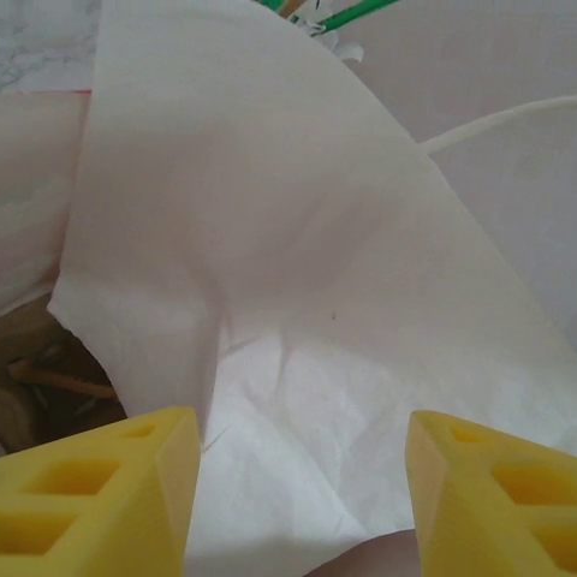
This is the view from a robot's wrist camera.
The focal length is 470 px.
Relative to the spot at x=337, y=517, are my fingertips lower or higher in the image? Higher.
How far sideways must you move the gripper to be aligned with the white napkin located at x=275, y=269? Left by 1.0 cm.
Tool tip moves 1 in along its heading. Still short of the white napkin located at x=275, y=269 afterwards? Yes.
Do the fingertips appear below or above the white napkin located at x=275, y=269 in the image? Below.
